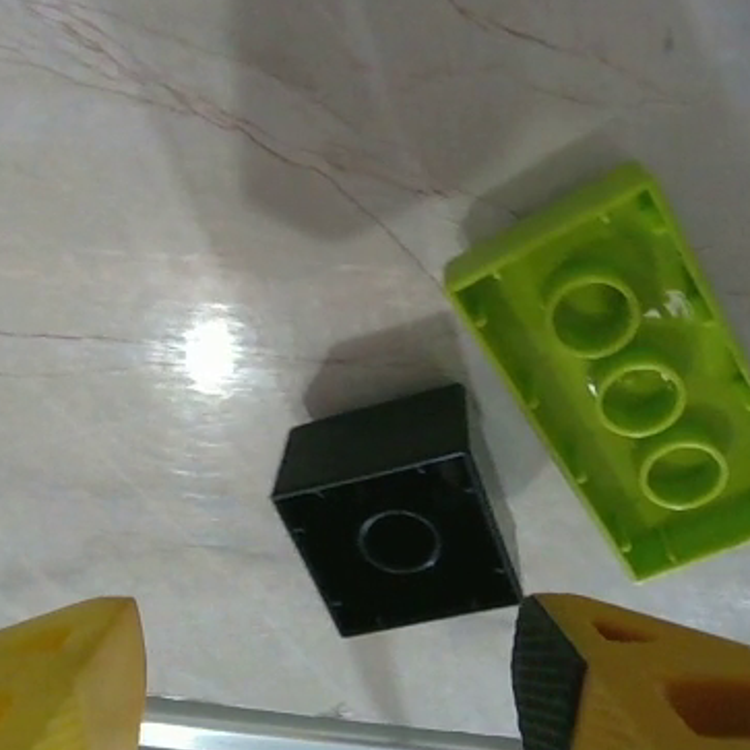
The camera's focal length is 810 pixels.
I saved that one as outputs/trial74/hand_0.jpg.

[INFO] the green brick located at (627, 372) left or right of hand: right
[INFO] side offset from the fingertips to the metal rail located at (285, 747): 1 cm to the left
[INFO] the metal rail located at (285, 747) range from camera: 19 cm
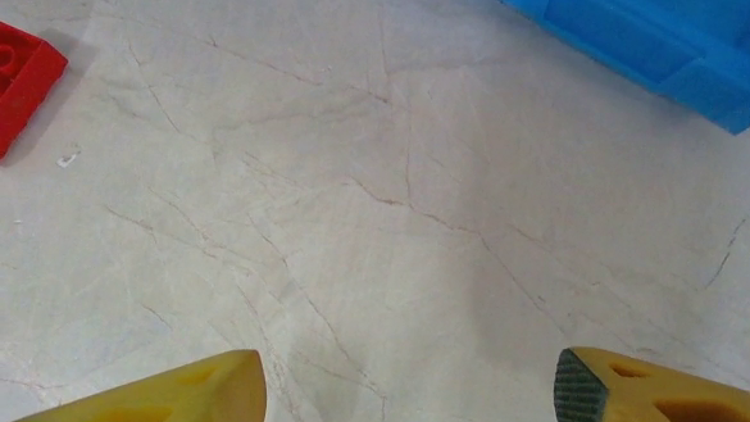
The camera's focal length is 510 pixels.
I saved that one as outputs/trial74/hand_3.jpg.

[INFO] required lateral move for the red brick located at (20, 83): left
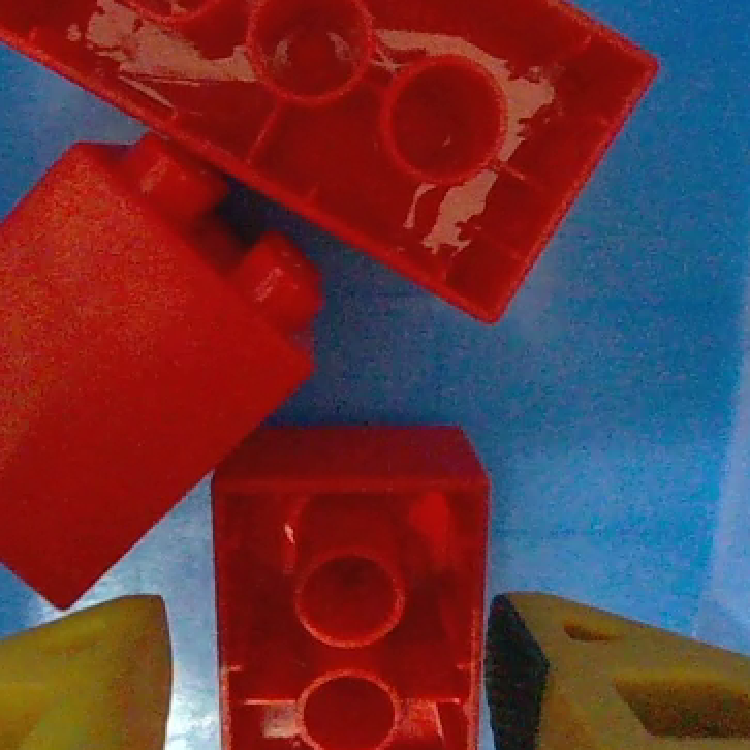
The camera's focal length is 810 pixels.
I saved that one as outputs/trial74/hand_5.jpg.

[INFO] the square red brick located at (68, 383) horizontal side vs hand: left
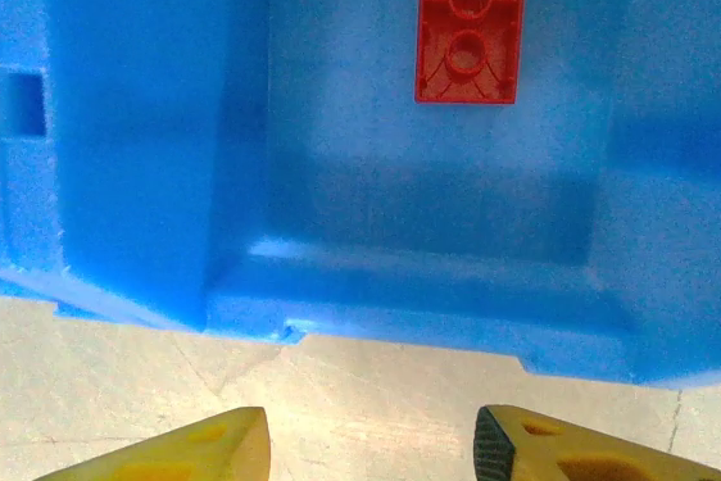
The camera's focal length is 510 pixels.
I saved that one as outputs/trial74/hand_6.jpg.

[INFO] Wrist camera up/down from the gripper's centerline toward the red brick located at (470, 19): up
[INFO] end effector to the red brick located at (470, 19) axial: 10 cm
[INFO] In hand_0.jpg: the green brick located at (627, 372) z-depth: 12 cm
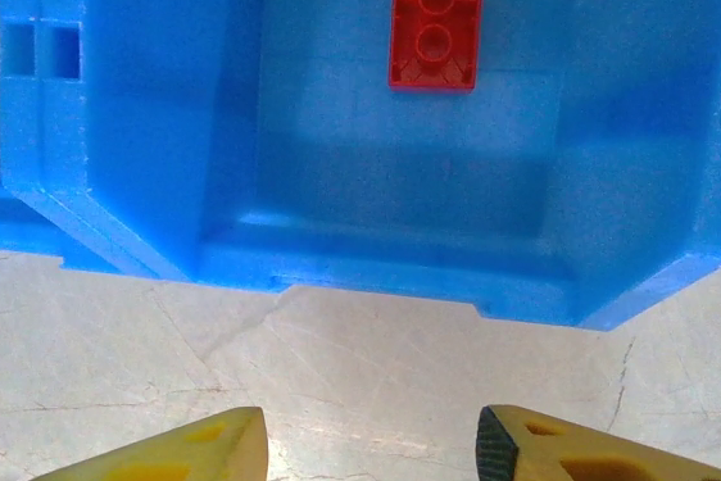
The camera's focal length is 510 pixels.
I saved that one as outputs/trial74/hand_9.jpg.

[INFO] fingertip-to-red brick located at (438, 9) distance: 15 cm
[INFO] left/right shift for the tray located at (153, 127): 6 cm to the left
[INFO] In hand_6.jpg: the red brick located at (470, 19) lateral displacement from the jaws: 3 cm to the right
